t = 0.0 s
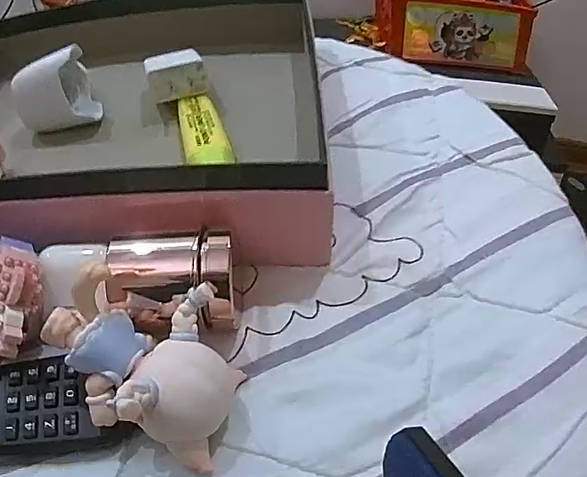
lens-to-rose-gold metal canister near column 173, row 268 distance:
19.7 centimeters
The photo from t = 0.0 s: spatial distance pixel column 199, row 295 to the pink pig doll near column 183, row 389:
3.8 centimeters
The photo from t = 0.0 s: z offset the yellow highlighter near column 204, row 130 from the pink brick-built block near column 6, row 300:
10.5 centimeters
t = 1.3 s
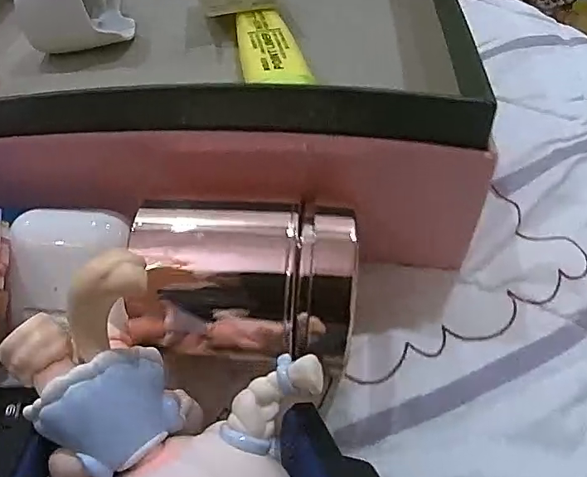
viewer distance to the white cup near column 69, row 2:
21.1 centimeters
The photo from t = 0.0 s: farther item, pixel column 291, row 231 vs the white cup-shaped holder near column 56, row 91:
the white cup-shaped holder near column 56, row 91
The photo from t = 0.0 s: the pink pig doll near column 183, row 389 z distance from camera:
16.6 centimeters
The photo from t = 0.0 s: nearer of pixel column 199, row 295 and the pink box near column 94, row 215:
pixel column 199, row 295
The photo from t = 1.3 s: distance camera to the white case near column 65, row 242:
12.9 centimeters
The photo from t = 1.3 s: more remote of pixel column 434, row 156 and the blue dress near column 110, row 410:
pixel column 434, row 156
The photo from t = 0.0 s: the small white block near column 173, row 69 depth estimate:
31.1 centimeters
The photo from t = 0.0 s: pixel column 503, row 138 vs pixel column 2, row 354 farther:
pixel column 503, row 138
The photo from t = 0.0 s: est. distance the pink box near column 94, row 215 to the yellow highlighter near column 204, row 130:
9.6 centimeters
